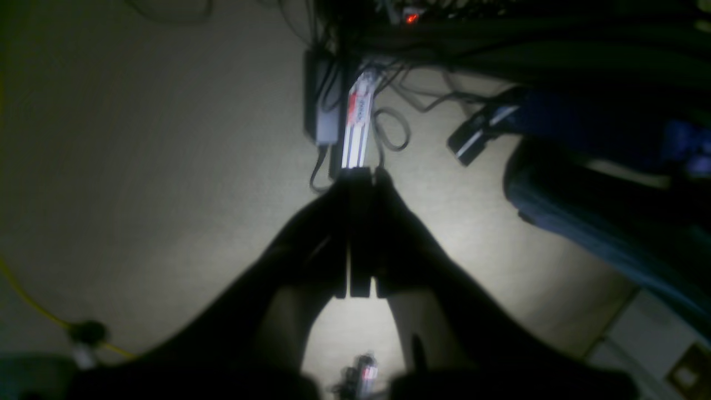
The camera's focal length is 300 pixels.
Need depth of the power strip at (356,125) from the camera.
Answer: 763 mm
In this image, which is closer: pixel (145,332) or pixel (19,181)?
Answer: pixel (19,181)
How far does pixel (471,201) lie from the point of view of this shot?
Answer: 1130 mm
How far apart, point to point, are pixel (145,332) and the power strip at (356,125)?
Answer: 871 mm
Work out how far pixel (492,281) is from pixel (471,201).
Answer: 531 mm
